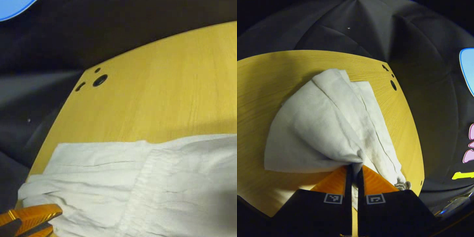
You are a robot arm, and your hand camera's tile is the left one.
Query: How far from the point at (9, 155) is the point at (149, 188)? (in centimeters) Leave out the unit.
Result: 85.5
Query: Compute the norm of the vector from the point at (218, 152) to the point at (43, 109). (in centimeters) Leave out the unit.
Result: 70.2
Query: Which is closer to the camera if you compare the point at (43, 109) and the point at (84, 21)?
Result: point at (84, 21)
Query: please estimate depth for the point at (149, 188)
(in centimeters) Leave out the unit.
Result: 22.2
Query: please estimate depth for the point at (218, 152)
(in centimeters) Leave out the unit.
Result: 20.1
